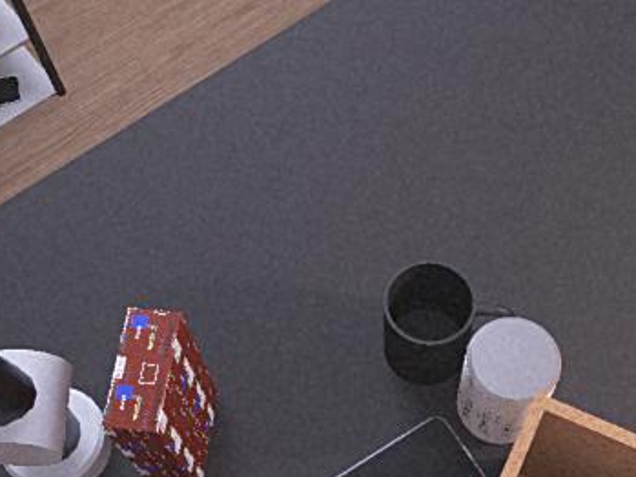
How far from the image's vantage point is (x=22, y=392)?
71.5 cm

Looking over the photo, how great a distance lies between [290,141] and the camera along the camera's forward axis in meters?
0.982

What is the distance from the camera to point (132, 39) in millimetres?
2258

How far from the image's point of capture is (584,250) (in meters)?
0.906

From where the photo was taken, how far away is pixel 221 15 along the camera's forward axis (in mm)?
2277

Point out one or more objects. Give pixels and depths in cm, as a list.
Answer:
- can [505,377]: 73.6 cm
- mug [430,315]: 87.9 cm
